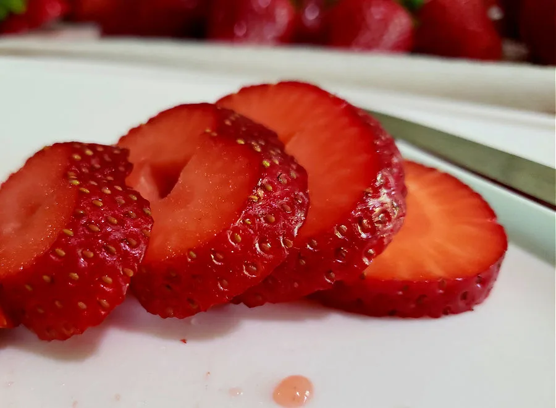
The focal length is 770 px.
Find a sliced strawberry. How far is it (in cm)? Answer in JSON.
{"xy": [333, 186], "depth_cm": 12.4}
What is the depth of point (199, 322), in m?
0.124
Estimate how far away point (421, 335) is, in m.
0.123
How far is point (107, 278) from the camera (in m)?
0.112
